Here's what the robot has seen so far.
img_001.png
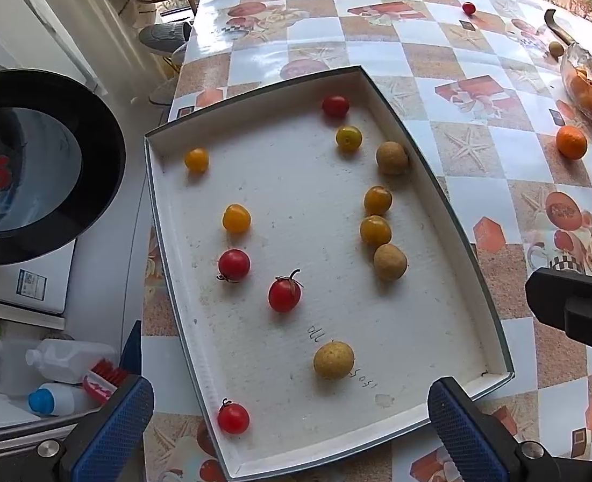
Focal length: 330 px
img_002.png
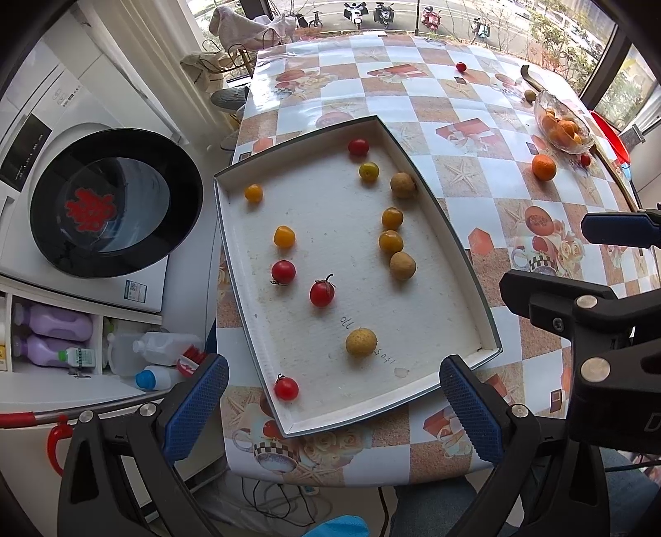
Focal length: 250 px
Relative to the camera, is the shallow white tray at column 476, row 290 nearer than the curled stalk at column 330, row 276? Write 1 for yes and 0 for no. 1
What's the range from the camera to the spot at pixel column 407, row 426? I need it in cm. 20.9 cm.
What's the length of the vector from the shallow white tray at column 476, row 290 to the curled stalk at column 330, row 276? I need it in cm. 13.9 cm.
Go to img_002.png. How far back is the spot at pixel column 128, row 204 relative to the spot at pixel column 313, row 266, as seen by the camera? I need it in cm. 36.6 cm.
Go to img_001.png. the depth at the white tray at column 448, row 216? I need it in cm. 22.9 cm.
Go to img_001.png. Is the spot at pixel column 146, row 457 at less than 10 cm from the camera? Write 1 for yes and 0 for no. 0
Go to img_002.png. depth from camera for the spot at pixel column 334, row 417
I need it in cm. 21.0 cm.
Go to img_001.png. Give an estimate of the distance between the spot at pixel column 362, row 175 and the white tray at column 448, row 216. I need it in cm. 8.0 cm.
